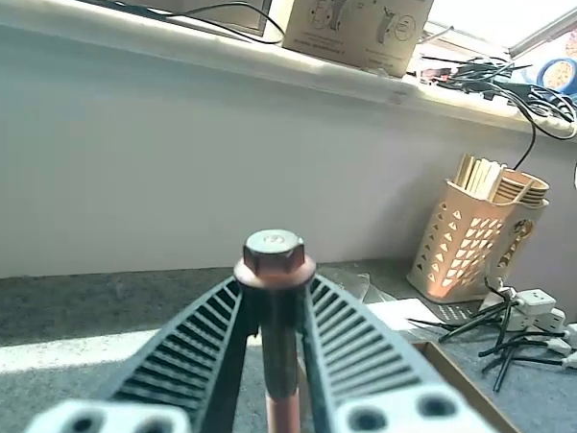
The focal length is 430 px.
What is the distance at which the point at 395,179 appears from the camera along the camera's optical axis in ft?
2.067

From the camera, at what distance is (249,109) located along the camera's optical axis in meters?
0.475

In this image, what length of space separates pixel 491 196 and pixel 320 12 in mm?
337

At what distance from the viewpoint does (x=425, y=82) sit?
0.657 metres

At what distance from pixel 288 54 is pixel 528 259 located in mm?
715

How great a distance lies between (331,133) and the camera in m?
0.542

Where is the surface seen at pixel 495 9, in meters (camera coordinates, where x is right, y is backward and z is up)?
(0.537, -1.123, 0.537)

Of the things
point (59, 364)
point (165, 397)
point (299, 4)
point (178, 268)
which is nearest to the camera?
point (165, 397)

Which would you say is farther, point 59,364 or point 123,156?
point 123,156

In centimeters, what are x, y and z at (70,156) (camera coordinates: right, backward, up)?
(-20.8, -41.4, 5.7)

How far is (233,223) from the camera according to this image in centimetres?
53.7

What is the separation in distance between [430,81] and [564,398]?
1.529 feet

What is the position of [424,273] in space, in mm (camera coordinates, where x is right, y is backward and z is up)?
(200, -638, -83)

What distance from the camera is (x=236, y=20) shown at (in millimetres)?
432

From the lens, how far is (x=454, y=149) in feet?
2.162

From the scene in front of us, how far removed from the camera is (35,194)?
1.360ft

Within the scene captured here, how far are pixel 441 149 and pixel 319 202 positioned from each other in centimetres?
21.0

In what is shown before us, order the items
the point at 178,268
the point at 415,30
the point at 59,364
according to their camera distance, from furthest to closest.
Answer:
the point at 415,30 → the point at 178,268 → the point at 59,364

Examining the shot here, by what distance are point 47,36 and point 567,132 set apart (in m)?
0.748

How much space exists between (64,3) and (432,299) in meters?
0.556

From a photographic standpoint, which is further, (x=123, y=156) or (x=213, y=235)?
(x=213, y=235)

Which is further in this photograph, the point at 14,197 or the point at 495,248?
the point at 495,248

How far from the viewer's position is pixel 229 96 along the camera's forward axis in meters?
0.458
